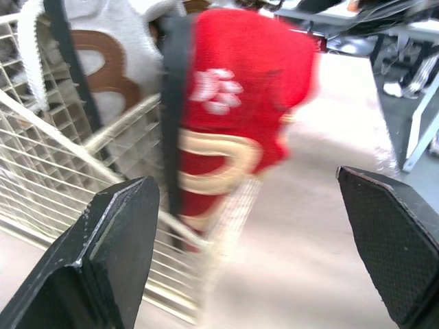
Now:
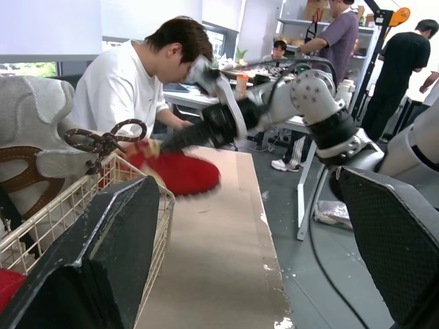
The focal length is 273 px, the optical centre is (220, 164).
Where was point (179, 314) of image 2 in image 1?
[296, 170]
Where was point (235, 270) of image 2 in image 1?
[348, 149]
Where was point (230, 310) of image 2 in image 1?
hidden
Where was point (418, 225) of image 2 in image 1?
on the gripper
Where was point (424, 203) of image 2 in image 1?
on the gripper
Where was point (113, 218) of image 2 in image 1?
on the gripper
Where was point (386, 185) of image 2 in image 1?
on the gripper
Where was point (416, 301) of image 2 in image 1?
on the gripper
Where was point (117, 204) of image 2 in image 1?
on the gripper
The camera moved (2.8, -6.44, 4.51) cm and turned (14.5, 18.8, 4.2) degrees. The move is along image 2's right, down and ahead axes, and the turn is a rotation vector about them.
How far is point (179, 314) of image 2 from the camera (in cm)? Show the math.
In image 1: (296, 170)
Lens distortion: small
Corrected for the turn = (296, 170) rotated by (-14.5, -18.8, -4.2) degrees = (208, 238)
Parallax in y = 238 - 314 = -76 px
Pixels from centre = 238 - 164 = 74 px
Depth = (focal length * move down - pixels from centre * move ahead) / parallax = (273 * (-6.44) - 74 * 4.51) / (-76) = (-1758.12 - 333.74) / (-76) = -2091.86 / (-76) = 27.5 cm
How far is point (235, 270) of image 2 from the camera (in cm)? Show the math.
In image 1: (348, 149)
Lens distortion: small
Corrected for the turn = (348, 149) rotated by (-14.5, -18.8, -4.2) degrees = (252, 212)
Parallax in y = 212 - 270 = -58 px
Pixels from centre = 212 - 164 = 48 px
Depth = (focal length * move down - pixels from centre * move ahead) / parallax = (273 * (-6.44) - 48 * 4.51) / (-58) = (-1758.12 - 216.48) / (-58) = -1974.6 / (-58) = 34.0 cm
